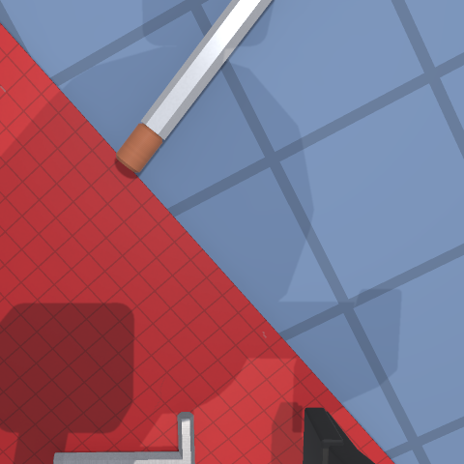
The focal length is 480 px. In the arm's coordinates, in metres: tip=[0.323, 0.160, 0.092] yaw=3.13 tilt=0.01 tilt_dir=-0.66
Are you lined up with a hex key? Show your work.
Hex key: at (141, 456)
Where the gripper would land: (146, 410)
Offset right in the image ~ -0.002 m
Offset up in the image ~ -0.016 m
Image right, in the arm's axes = (cos(yaw), sin(yaw)) = (cos(3.13), sin(3.13)) = (-1.000, 0.012)
Image up, in the arm's axes = (-sin(yaw), cos(yaw)) = (-0.012, -1.000)
Move = offset right * image right + offset up * image up = -0.002 * (-1.000, 0.012) + (-0.016) * (-0.012, -1.000) = (0.002, 0.016) m
New position = tip + move = (0.323, 0.160) + (0.002, 0.016) = (0.325, 0.176) m
Length of the move = sqrt(0.002**2 + 0.016**2) = 0.016 m
Lined up (within 0.02 m)? 0.016 < 0.02, so yes
